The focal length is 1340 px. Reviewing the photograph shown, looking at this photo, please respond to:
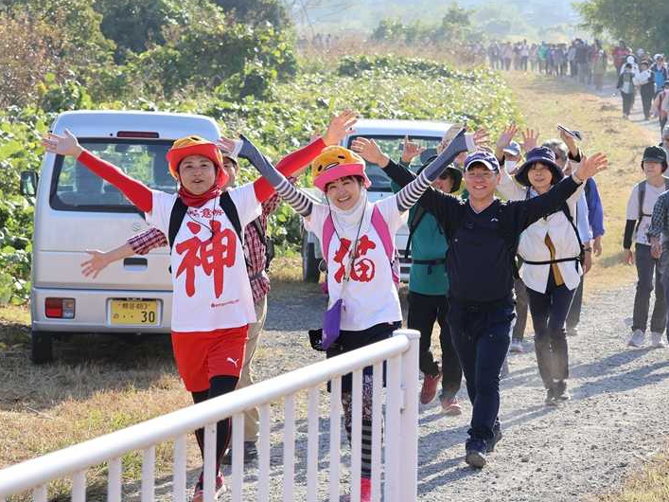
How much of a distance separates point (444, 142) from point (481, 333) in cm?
123

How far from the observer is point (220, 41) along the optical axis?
29915mm

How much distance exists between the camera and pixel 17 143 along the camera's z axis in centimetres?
1490

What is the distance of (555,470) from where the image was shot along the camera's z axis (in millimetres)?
7648

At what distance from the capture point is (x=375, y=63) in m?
46.1

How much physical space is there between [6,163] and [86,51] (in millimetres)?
18061

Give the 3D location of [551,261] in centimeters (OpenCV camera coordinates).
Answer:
(147, 7, 913)

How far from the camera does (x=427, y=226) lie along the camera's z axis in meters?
8.77

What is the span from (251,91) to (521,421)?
19533 mm

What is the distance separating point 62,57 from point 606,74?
1392 inches

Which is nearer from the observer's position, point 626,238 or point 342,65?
point 626,238

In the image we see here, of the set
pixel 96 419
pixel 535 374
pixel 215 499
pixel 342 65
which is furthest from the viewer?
pixel 342 65

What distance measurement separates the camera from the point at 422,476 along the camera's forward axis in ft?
24.9

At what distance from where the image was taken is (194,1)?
41.5 metres

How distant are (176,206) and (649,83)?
34.3 meters

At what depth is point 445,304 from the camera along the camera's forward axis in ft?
28.5

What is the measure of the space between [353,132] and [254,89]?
14.3 meters

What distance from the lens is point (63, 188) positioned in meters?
10.1

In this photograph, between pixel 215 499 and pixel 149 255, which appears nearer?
pixel 215 499

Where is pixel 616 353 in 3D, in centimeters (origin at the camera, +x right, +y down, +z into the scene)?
(240, 87, 1140)

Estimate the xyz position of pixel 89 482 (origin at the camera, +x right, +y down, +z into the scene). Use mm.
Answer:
(-1003, 947, 5508)

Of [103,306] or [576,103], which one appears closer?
[103,306]

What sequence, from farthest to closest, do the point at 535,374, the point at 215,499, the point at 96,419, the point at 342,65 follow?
the point at 342,65, the point at 535,374, the point at 96,419, the point at 215,499
